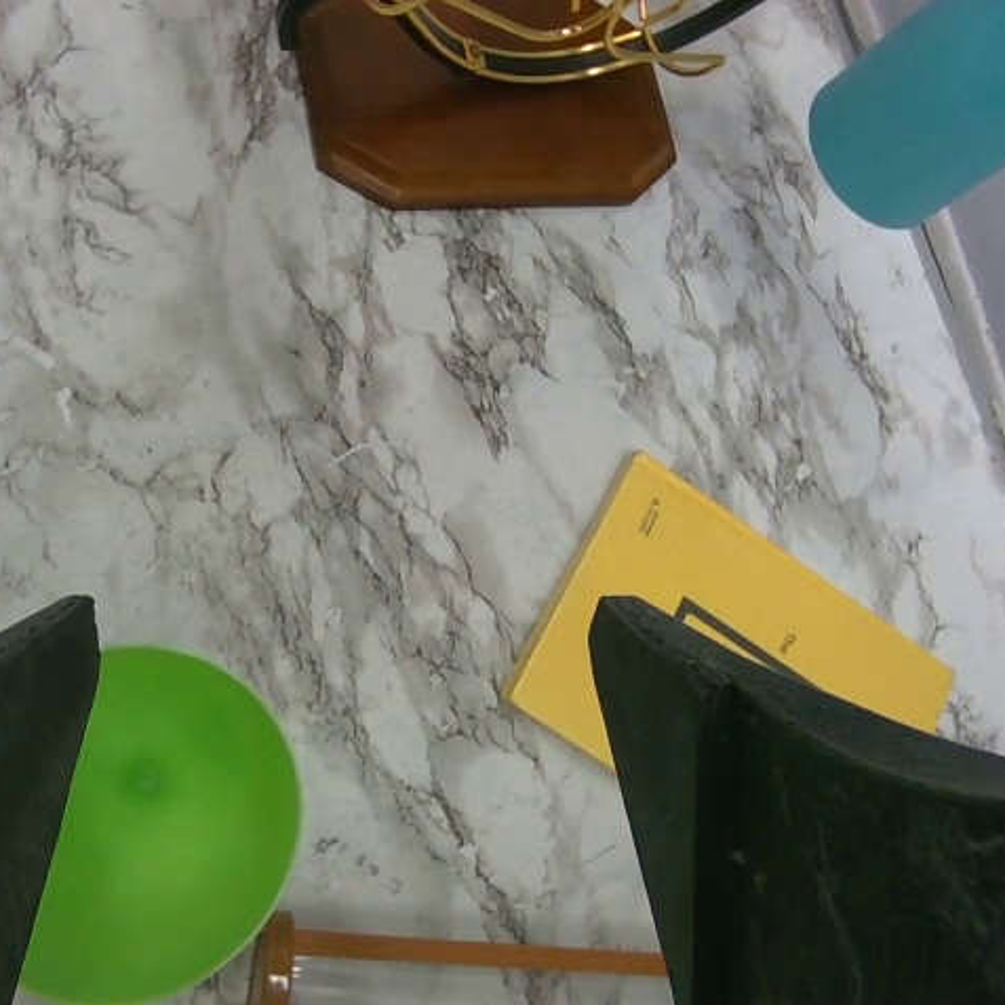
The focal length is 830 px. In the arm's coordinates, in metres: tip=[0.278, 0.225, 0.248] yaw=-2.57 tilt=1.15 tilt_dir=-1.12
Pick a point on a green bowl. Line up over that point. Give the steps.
Green bowl: pixel (180, 826)
Going straight down, the gripper lands at: (230, 679)
Error right in the image ≈ -0.022 m
Error up in the image ≈ -0.053 m
Image right, in the arm's axes = (cos(yaw), sin(yaw)) = (cos(-2.57), sin(-2.57)) = (-0.841, -0.541)
Image up, in the arm's axes = (-sin(yaw), cos(yaw)) = (0.541, -0.841)
Move = error right * image right + error up * image up = -0.022 * (-0.841, -0.541) + (-0.053) * (0.541, -0.841) = (-0.010, 0.056) m
New position = tip + move = (0.278, 0.225) + (-0.010, 0.056) = (0.268, 0.281) m
Distance to move = sqrt((-0.010)^2 + 0.056^2) = 0.057 m
Lined up already (within 0.02 m)? 0.057 >= 0.02, so no
